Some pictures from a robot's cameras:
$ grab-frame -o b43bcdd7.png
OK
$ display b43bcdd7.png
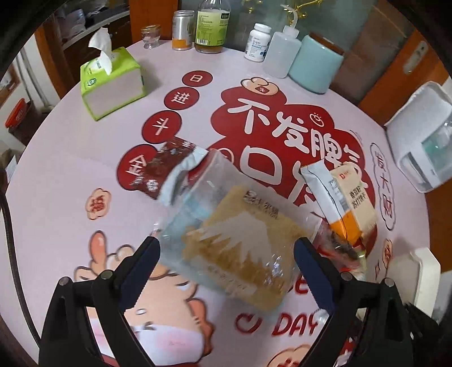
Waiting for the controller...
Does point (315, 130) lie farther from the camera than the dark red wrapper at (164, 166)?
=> yes
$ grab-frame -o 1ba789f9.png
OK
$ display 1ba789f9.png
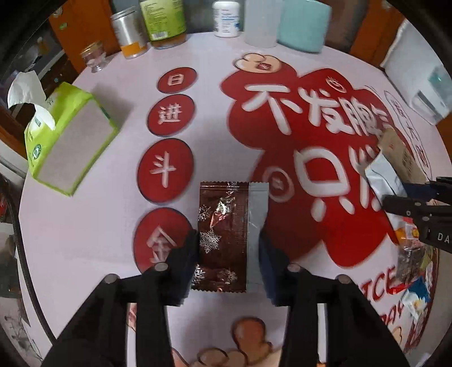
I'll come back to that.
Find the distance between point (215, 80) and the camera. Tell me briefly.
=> The depth is 185 mm.
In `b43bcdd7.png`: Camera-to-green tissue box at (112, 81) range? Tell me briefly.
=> Depth: 170 mm.
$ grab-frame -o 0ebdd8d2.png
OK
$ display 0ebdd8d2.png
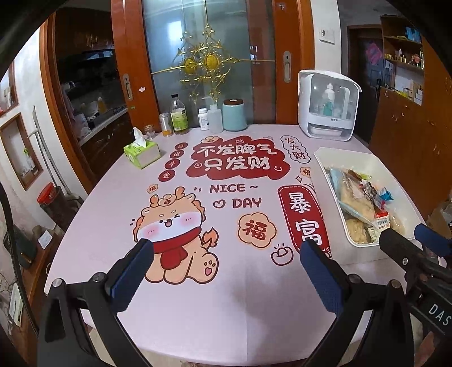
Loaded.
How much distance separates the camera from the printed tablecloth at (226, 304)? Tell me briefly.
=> Close to 244 mm.
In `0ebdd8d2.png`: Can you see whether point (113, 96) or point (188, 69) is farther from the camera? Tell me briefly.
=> Point (113, 96) is more distant.
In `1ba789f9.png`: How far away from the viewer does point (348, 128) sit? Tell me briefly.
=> Depth: 164 mm.
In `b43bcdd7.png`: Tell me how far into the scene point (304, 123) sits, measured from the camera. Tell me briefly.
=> Depth: 267 mm.
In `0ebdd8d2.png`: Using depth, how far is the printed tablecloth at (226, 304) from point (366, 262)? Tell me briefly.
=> Approximately 293 mm.
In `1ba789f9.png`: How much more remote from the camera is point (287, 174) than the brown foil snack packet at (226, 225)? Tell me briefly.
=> 28 mm farther.
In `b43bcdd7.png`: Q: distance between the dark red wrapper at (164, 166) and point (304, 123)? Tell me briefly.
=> I'd say 243 mm.
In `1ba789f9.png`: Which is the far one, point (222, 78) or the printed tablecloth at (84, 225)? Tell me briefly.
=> That's point (222, 78).
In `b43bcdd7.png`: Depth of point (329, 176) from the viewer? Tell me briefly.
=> Around 209 mm.
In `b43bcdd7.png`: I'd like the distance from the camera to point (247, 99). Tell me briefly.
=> About 265 mm.
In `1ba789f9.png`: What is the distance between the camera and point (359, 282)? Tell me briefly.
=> That's 110 mm.
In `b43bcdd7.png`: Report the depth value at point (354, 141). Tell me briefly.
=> Estimated at 284 mm.
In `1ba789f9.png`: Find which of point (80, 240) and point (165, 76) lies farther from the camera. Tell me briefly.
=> My answer is point (165, 76).
